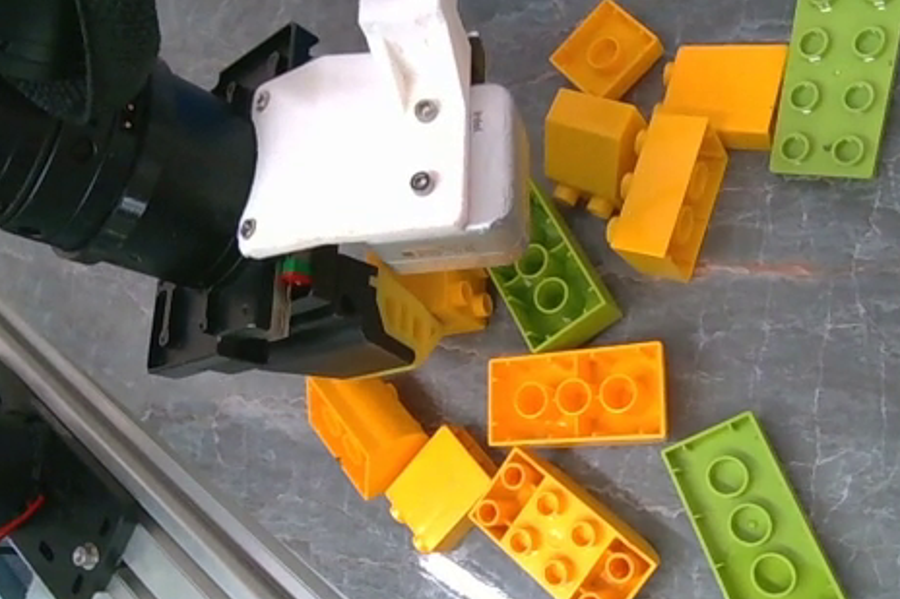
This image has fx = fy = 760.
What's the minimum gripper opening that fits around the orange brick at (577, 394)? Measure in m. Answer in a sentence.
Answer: A grasp on the orange brick at (577, 394) requires a jaw opening of about 0.03 m.
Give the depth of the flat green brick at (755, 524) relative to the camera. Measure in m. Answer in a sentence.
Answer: From the viewpoint of this photo, the flat green brick at (755, 524) is 0.23 m away.
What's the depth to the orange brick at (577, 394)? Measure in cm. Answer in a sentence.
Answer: The orange brick at (577, 394) is at a depth of 26 cm.
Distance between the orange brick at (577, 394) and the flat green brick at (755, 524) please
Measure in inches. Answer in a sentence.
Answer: The flat green brick at (755, 524) lies at a distance from the orange brick at (577, 394) of about 3 in.
